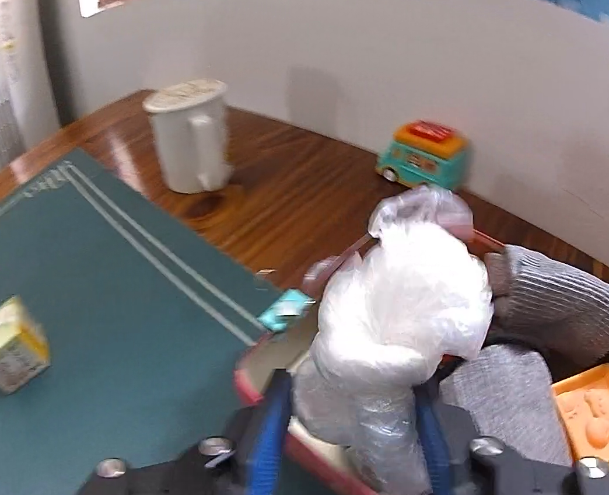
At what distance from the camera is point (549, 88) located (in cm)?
24.2

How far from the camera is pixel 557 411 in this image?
12.8 centimetres

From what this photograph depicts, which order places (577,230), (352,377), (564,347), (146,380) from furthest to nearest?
1. (577,230)
2. (146,380)
3. (564,347)
4. (352,377)

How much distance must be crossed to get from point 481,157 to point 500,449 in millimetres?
329

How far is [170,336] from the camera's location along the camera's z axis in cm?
23.8

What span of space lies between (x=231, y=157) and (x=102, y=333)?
0.26m

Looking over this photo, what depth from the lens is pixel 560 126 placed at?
0.25m

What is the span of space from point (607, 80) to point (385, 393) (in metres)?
0.31

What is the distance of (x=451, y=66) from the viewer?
0.979ft

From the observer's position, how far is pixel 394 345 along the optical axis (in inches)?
3.42

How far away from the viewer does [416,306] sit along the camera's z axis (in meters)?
0.09

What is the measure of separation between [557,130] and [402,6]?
0.19m

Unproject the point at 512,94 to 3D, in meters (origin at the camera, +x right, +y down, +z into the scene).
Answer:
(0.186, -0.148, 0.271)

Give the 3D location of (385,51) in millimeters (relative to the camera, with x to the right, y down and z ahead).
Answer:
(79, -212, 338)

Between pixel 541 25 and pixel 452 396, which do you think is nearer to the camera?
pixel 452 396

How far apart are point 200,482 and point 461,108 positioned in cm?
36.3

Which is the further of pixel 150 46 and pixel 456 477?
pixel 150 46

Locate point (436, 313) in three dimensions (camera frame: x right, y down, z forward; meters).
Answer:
(0.034, 0.017, 0.087)

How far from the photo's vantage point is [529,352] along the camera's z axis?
0.14 meters

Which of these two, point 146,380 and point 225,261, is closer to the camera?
point 146,380

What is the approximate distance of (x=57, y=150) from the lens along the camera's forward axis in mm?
518

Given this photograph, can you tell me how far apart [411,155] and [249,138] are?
22.2 centimetres

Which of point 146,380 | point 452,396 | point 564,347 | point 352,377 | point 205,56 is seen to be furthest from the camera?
point 205,56
